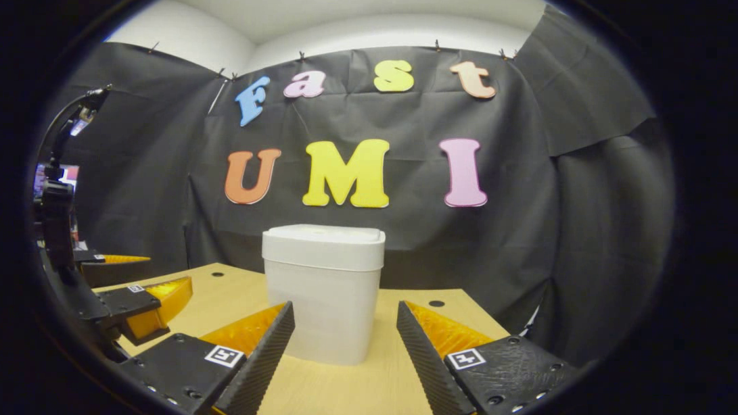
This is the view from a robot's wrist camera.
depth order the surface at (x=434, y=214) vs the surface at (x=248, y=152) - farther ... surface at (x=248, y=152)
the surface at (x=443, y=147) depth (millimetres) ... 766
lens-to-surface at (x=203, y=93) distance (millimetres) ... 853
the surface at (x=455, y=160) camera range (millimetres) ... 752
